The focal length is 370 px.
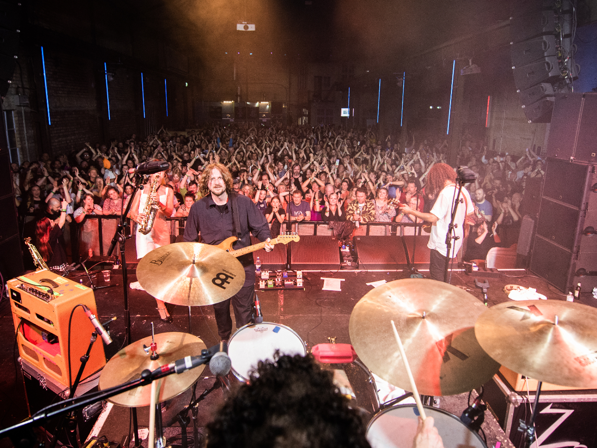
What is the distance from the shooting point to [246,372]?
2.25m

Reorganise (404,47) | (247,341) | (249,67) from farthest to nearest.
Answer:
1. (249,67)
2. (404,47)
3. (247,341)

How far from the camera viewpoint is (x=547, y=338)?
1.63 meters

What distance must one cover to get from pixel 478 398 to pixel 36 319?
10.6ft

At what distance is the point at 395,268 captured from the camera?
5850 mm

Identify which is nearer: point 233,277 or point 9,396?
point 233,277

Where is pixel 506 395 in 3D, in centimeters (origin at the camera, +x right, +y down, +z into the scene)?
(148, 122, 264)

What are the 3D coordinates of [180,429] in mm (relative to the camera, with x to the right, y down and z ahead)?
(-873, 1526, 2777)

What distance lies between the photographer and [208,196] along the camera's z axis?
3.61m

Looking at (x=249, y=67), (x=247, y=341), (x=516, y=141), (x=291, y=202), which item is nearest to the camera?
(x=247, y=341)

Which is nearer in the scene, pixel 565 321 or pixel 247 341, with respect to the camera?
pixel 565 321

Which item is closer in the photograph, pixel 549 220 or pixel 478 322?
pixel 478 322

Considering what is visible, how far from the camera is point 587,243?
512 centimetres

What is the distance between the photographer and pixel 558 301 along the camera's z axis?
1927 millimetres

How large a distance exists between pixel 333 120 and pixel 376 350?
31.6 metres

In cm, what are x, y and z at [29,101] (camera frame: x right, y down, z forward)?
(-736, -336, 1029)

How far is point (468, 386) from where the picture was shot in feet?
5.63

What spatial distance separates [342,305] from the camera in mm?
4714

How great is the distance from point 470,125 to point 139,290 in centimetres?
1764

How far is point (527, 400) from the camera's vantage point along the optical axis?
8.37 ft

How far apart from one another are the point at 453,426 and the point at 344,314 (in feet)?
9.09

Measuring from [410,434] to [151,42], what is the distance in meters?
23.6

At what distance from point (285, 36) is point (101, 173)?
1552cm
